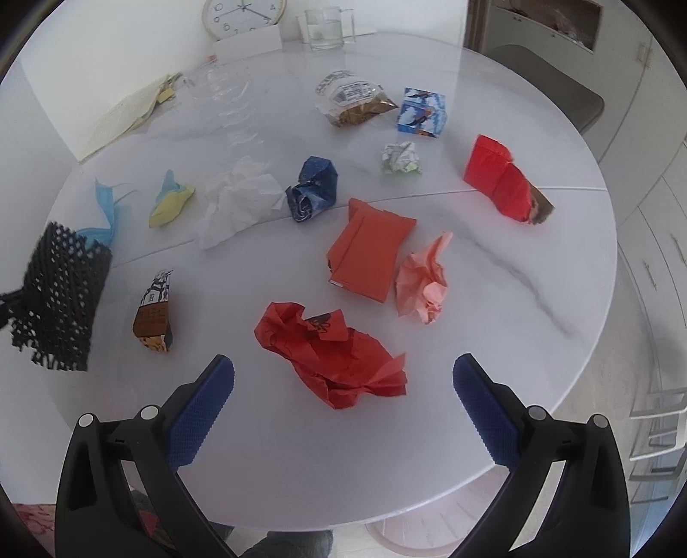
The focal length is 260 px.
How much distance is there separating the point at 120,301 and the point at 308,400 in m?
0.214

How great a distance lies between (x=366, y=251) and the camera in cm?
17.5

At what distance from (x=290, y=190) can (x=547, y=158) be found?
13.26 inches

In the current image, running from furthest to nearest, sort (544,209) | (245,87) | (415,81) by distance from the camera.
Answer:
1. (245,87)
2. (415,81)
3. (544,209)

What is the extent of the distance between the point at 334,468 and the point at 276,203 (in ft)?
0.653

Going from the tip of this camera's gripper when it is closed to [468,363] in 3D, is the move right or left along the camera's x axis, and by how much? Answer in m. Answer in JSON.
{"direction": "right", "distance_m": 0.049}

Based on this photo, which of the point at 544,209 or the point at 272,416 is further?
the point at 544,209

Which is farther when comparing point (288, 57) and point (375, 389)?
point (288, 57)

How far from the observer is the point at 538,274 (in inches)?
7.14

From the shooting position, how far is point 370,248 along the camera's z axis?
176 mm

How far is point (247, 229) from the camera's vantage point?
0.715 feet

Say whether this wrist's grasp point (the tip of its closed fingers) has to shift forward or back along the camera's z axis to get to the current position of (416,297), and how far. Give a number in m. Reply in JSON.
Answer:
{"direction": "forward", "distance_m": 0.034}

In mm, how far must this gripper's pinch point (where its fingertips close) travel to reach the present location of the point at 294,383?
55

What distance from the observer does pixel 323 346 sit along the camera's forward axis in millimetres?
123

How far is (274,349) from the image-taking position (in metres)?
0.118

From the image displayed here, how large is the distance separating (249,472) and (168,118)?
1.954ft

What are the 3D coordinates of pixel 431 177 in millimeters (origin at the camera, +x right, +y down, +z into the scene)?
(85, -102, 232)

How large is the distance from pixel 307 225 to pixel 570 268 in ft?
0.816

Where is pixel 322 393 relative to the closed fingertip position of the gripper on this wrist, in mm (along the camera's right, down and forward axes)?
(-13, 28, 15)

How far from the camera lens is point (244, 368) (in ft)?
0.550

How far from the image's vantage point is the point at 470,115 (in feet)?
0.944

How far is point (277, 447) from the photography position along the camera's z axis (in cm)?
14.4

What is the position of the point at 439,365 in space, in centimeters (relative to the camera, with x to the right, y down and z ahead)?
(6.4, 5.5, 16.1)

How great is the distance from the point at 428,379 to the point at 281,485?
0.121 meters

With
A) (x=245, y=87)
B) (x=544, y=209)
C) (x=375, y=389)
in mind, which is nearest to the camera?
(x=375, y=389)

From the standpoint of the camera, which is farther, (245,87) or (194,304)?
(245,87)

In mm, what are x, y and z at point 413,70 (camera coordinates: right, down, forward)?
(133, -399, 367)
